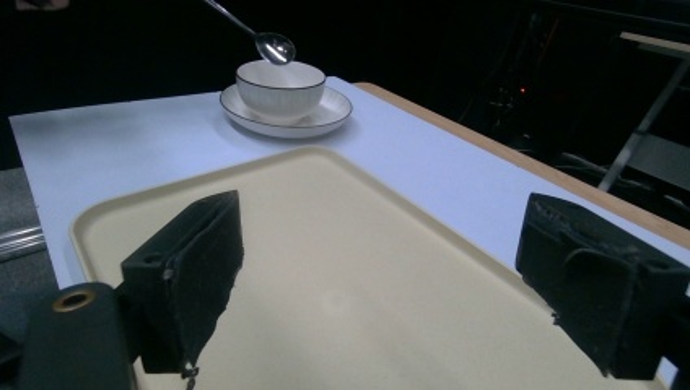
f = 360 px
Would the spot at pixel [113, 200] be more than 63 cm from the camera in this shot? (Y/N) N.
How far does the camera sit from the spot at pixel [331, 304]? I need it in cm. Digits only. 25.6
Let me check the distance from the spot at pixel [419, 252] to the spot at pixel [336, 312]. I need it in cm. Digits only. 10.1
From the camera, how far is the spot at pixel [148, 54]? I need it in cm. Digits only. 65.5
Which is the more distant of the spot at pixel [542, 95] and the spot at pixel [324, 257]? spot at pixel [542, 95]
